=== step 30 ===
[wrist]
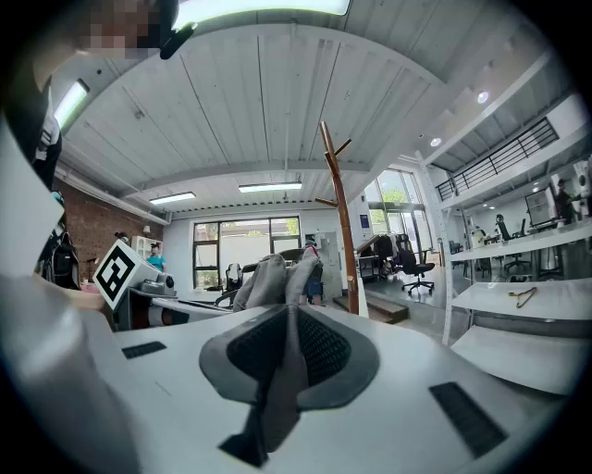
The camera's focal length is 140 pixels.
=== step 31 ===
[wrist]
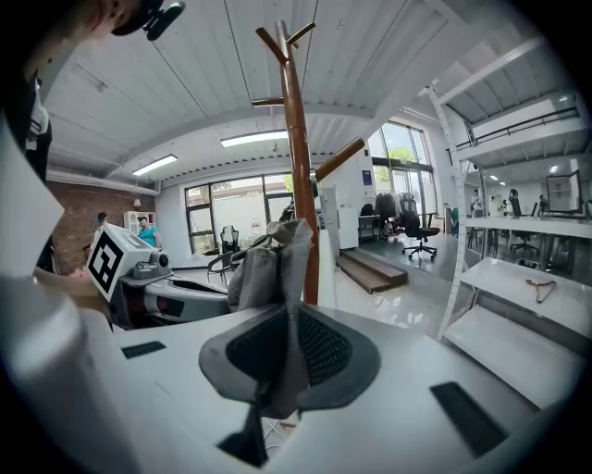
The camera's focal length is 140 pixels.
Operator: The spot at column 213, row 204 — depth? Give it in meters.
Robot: 3.7 m
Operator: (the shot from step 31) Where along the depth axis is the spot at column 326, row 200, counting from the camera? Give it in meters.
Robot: 3.2 m
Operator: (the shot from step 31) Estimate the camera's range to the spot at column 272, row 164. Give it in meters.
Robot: 3.5 m
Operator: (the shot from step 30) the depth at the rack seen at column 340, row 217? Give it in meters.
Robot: 0.5 m
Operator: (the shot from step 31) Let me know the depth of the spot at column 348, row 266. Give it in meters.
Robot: 2.5 m
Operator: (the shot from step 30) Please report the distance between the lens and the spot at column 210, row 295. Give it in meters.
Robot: 3.3 m
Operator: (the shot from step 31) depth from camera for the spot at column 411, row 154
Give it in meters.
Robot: 3.6 m
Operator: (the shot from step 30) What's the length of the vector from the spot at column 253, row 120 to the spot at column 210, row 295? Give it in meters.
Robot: 4.0 m
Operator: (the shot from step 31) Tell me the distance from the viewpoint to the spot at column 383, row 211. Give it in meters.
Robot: 3.5 m
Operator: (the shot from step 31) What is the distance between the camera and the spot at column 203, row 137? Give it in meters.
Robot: 2.0 m
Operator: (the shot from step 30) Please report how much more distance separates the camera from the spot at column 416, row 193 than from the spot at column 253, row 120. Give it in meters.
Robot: 2.9 m
